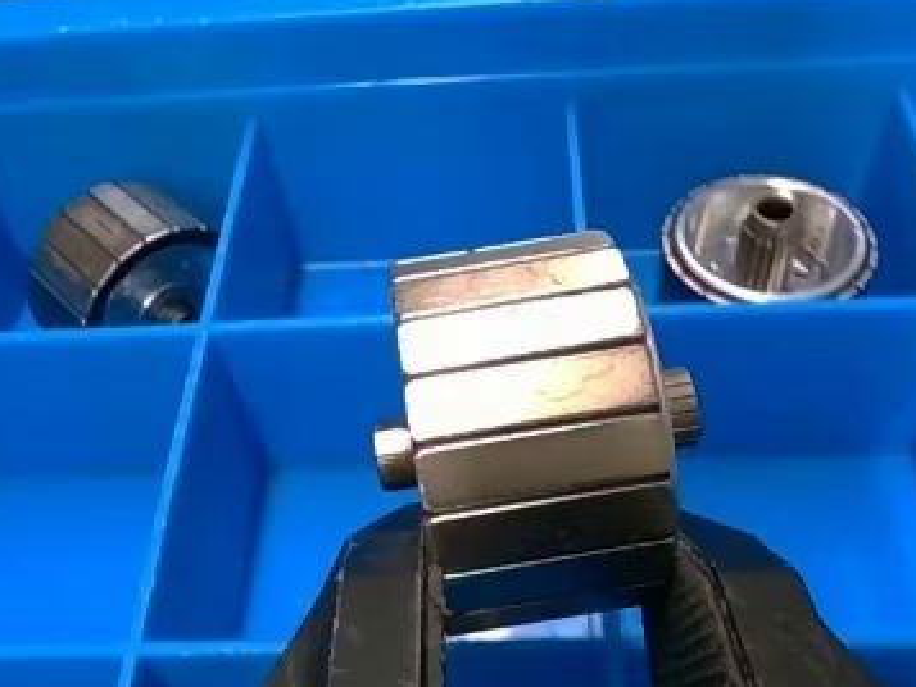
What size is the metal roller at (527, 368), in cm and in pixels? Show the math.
Physical size ≈ 3.3 cm
Edge pixels: (507, 246), (564, 593)
Size in the image = √((564 - 507)² + (593 - 246)²) = 352 px
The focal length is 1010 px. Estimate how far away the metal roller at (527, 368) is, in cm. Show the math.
Distance = focal length · physical size / size in the image = 1010 · 3.3 / 352 = 9.5 cm
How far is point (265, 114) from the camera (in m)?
0.159
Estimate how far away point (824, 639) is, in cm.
7.2
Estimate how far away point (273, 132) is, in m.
0.162
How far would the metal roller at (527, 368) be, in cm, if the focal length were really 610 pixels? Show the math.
Distance = focal length · physical size / size in the image = 610 · 3.3 / 352 = 5.7 cm
